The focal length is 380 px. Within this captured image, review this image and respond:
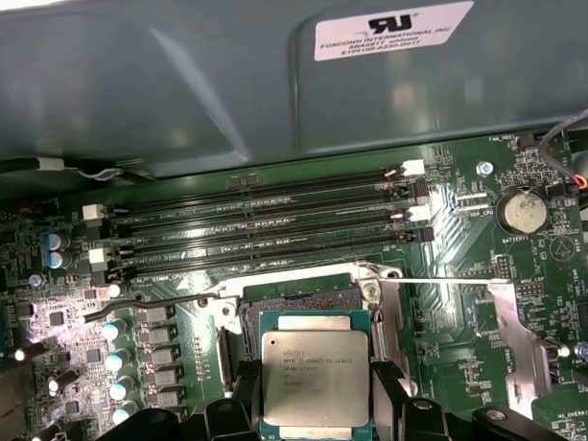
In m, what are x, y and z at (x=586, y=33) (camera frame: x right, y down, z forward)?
(0.071, -0.045, 0.092)

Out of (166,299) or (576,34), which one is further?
(166,299)

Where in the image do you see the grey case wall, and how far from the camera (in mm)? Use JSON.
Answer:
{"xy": [227, 78], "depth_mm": 92}

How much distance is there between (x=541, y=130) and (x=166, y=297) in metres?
0.20

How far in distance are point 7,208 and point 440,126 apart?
21.5 centimetres

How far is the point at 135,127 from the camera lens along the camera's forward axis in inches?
4.88

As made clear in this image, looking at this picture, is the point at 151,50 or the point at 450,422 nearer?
the point at 151,50

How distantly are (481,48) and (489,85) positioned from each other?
0.108 feet

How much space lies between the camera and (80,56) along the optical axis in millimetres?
76

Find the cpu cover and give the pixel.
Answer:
[510,323]

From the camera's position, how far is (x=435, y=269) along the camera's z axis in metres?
0.19

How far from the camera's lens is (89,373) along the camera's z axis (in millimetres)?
189

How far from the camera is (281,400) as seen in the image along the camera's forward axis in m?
0.14

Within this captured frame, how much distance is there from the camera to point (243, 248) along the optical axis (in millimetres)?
188

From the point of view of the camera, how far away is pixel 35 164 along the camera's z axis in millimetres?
143

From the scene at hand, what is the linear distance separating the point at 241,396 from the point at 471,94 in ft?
0.41

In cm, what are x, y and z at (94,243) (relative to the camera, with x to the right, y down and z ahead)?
(-10.0, 1.2, 18.8)

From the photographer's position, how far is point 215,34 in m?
0.07

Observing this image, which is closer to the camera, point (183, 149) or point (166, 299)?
point (183, 149)
